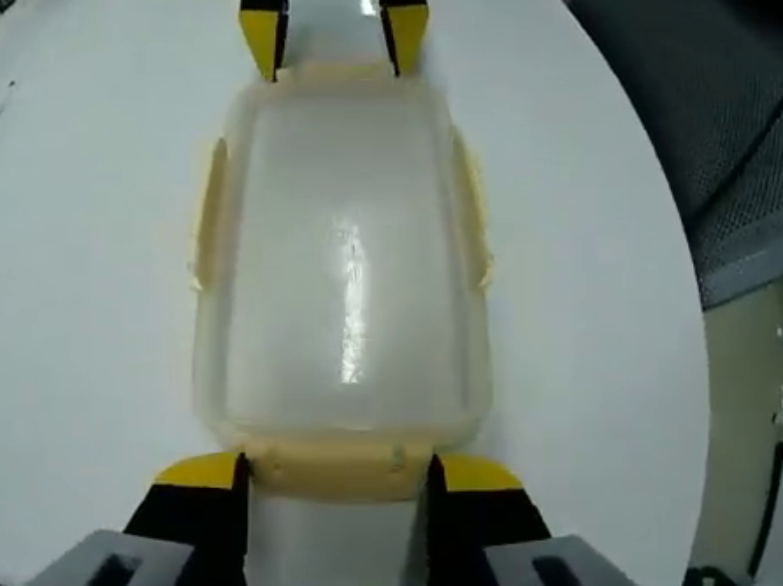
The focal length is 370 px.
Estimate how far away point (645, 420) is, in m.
0.116
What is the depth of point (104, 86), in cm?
21.1
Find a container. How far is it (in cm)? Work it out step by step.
Location: (343, 257)
Opposite edges: (195, 282), (487, 282)
Apparent size = 487 - 195 = 292 px
Actual size ≈ 11.5 cm
Distance = focal length · actual size / apparent size = 370 · 11.5 / 292 = 14.6 cm
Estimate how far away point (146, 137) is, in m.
0.183
